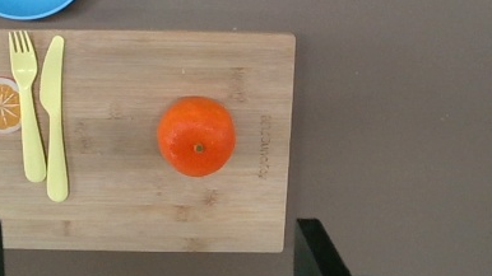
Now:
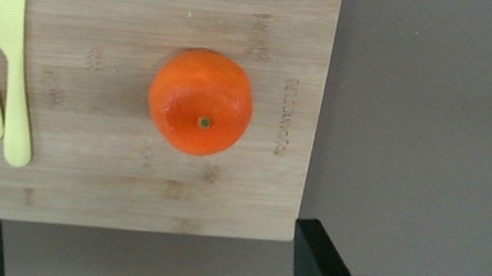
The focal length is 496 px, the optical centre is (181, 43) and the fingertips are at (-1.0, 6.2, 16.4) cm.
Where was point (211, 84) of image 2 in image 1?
[201, 119]
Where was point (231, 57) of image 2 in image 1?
[217, 101]
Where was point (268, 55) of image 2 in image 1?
[245, 98]
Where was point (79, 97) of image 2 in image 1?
[104, 141]
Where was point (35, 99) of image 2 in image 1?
[70, 146]
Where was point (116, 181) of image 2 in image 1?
[135, 209]
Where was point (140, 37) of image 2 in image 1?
[148, 91]
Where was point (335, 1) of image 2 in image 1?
[290, 54]
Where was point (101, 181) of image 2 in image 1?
[123, 210]
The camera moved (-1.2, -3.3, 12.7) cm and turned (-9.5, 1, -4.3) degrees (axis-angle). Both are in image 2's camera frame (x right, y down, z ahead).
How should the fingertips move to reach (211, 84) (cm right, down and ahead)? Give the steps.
In image 1: (201, 119)
Lens distortion: small
With the camera's turn undone = (201, 119) rotated by (9.5, -1, 4.3) degrees = (190, 37)
Shift in y = 37 − 84 = -47 px
Pixels from centre = 37 − 43 = -6 px
Depth = (focal length × move down − pixels from centre × move ahead) / shift = (496 × (-3.3) − (-6) × 12.7) / (-47) = (-1636.8 − (-76.2)) / (-47) = -1560.6 / (-47) = 33.2 cm
Right of the camera = (x − centre x) × depth / focal length = (211 − 181) × 33.2 / 496 = 2.0 cm
Down from the camera = (y − centre y) × depth / focal length = (84 − 43) × 33.2 / 496 = 2.7 cm
Offset = (right, down, depth) − fingertips = (2.0, 2.7, 33.2) − (-1.0, 6.2, 16.4) = (3.0, -3.5, 16.8) cm
Between the fingers? no
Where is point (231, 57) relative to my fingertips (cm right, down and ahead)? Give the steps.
In image 1: (217, 101)
Lens distortion: small
With the camera's turn undone = (217, 101) rotated by (9.5, -1, 4.3) degrees = (207, 21)
Shift in y = 21 − 57 = -36 px
Pixels from centre = 21 − 43 = -22 px
Depth = (focal length × move down − pixels from centre × move ahead) / shift = (496 × (-3.3) − (-22) × 12.7) / (-36) = (-1636.8 − (-279.4)) / (-36) = -1357.4 / (-36) = 37.7 cm
Right of the camera = (x − centre x) × depth / focal length = (231 − 181) × 37.7 / 496 = 3.8 cm
Down from the camera = (y − centre y) × depth / focal length = (57 − 43) × 37.7 / 496 = 1.1 cm
Offset = (right, down, depth) − fingertips = (3.8, 1.1, 37.7) − (-1.0, 6.2, 16.4) = (4.8, -5.1, 21.3) cm
Between the fingers? no
